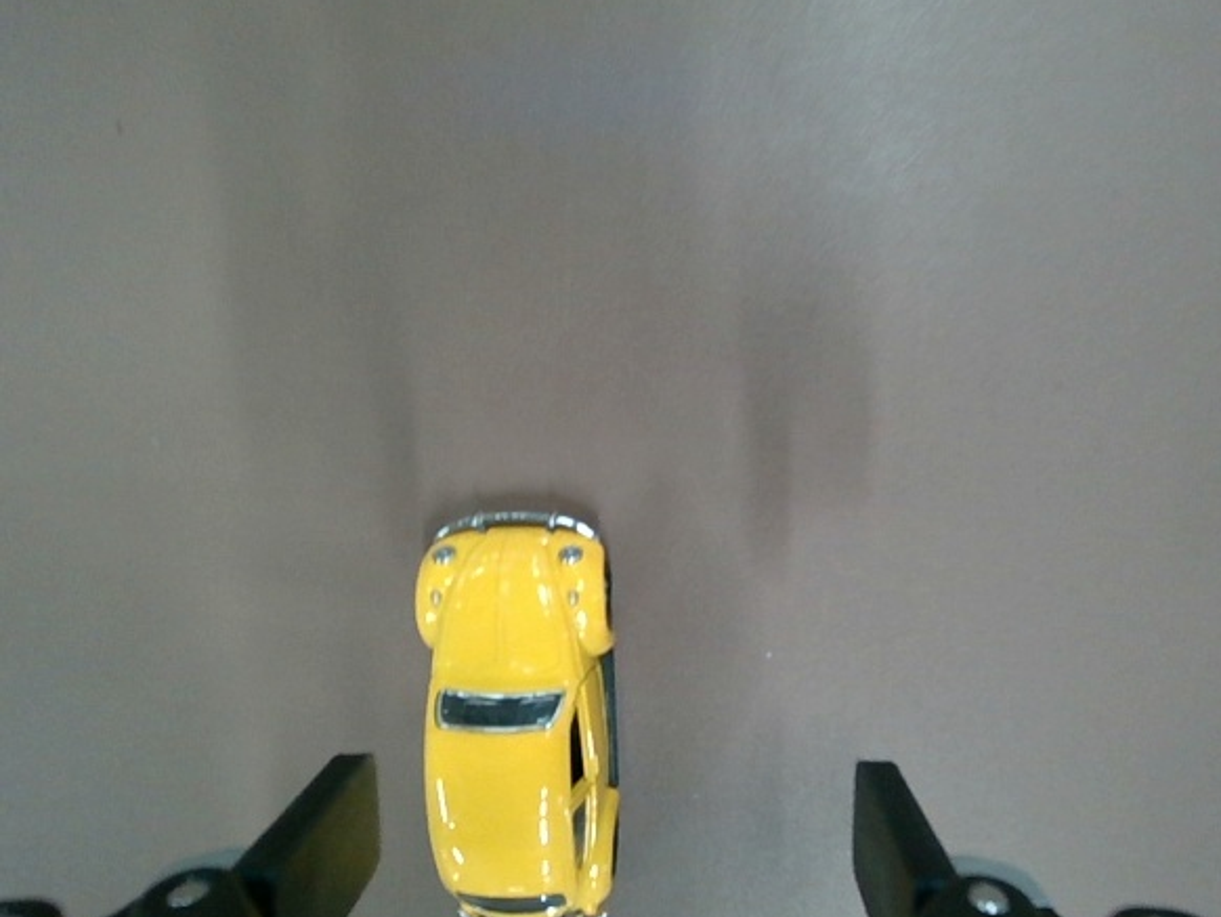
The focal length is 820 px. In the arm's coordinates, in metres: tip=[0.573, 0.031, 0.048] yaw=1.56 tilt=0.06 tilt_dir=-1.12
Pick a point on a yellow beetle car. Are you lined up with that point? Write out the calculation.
Yellow beetle car: pixel (515, 584)
Spot straight below the gripper: (641, 697)
Gap right in the image ≈ -0.025 m
Gap up in the image ≈ 0.035 m
Image right, in the arm's axes = (cos(yaw), sin(yaw)) = (cos(1.56), sin(1.56)) = (0.011, 1.000)
Image up, in the arm's axes = (-sin(yaw), cos(yaw)) = (-1.000, 0.011)
Move = gap right × image right + gap up × image up = -0.025 × (0.011, 1.000) + 0.035 × (-1.000, 0.011) = (-0.035, -0.025) m
New position = tip + move = (0.573, 0.031) + (-0.035, -0.025) = (0.538, 0.006) m
Distance to move = √((-0.035)² + (-0.025)²) = 0.043 m
Lined up (within 0.02 m)? 0.043 ≥ 0.02, so no
